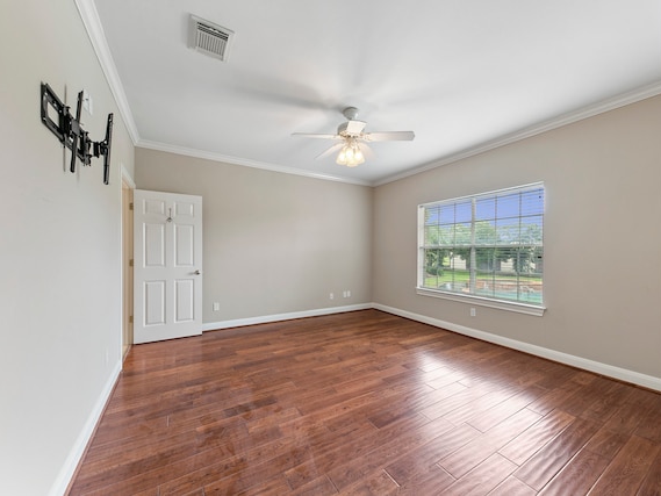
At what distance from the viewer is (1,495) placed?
35.0 inches

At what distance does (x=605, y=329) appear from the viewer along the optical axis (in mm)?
2745

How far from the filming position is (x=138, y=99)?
2.57 meters

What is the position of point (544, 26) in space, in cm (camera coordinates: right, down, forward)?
(137, -143, 179)

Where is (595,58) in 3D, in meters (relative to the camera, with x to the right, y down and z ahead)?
(1.99, -1.43, 2.10)

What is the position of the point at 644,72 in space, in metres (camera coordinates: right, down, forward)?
(2.53, -1.42, 2.27)

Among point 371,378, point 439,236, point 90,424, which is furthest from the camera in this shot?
point 439,236

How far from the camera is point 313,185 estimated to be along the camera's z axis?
5.01 meters

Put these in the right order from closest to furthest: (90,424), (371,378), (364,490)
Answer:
(364,490), (90,424), (371,378)

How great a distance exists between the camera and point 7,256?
3.06 feet

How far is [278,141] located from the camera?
3.56m

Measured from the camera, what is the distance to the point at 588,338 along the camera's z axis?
2.85 metres

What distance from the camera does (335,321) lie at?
15.4ft

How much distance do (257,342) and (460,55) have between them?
3660mm

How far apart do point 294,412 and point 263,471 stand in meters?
0.55

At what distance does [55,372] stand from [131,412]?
0.98 m

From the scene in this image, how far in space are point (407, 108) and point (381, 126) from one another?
0.43 metres

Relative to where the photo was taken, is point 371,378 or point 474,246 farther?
point 474,246

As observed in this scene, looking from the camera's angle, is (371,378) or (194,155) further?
(194,155)

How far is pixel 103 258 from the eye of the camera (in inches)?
83.6

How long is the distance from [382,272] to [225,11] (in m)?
4.63

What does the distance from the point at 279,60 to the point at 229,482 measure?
278 centimetres

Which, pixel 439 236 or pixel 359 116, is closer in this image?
pixel 359 116
